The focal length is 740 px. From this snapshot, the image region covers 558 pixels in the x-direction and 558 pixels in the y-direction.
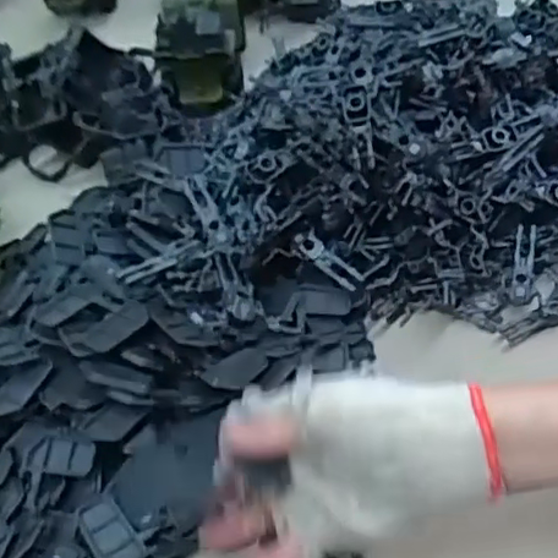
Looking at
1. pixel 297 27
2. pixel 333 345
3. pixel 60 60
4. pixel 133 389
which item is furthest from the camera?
pixel 297 27

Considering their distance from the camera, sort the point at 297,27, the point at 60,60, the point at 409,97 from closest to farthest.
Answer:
the point at 409,97 < the point at 60,60 < the point at 297,27

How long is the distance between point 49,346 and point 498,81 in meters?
0.389

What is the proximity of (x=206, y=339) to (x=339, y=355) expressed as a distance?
0.100m

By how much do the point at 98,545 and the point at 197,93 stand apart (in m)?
0.465

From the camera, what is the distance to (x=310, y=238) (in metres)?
0.548

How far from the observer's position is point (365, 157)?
526 millimetres

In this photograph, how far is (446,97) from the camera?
573 mm

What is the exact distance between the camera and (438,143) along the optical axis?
0.536 m

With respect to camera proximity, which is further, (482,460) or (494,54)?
(494,54)

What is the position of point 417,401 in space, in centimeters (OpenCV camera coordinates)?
(6.8, 6.0, 35.7)

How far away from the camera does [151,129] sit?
70.9 centimetres

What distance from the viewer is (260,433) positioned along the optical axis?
38.1cm

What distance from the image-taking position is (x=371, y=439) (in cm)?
34.9

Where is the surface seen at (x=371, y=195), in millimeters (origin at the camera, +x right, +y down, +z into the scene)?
(68, -60, 552)

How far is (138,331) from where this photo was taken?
0.483m

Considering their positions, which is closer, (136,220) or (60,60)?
(136,220)

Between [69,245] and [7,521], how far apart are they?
0.197 metres

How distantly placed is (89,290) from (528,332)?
300 millimetres

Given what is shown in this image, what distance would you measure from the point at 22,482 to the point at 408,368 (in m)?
0.259

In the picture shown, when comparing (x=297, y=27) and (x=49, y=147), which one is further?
(x=297, y=27)

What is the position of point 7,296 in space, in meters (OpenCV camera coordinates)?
(-0.194, 0.016, 0.578)

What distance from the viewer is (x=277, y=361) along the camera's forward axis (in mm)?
494
